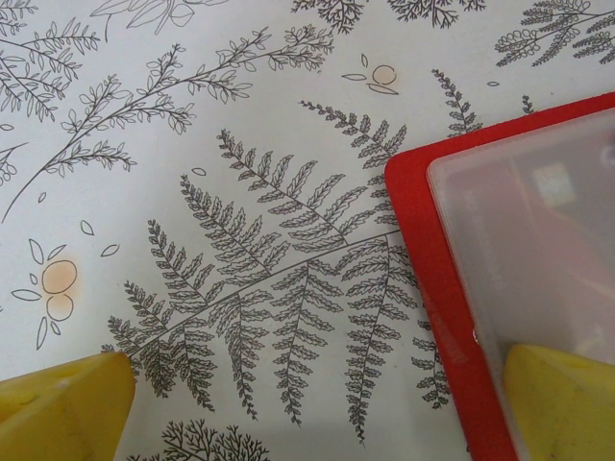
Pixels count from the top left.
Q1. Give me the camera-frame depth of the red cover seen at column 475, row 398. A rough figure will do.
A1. 0.10 m, roughly.

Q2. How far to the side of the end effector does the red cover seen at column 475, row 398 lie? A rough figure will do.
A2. Roughly 0.04 m right for the red cover seen at column 475, row 398.

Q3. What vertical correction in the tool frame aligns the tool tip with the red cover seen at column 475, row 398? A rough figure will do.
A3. That's 0.01 m down, gripper frame.

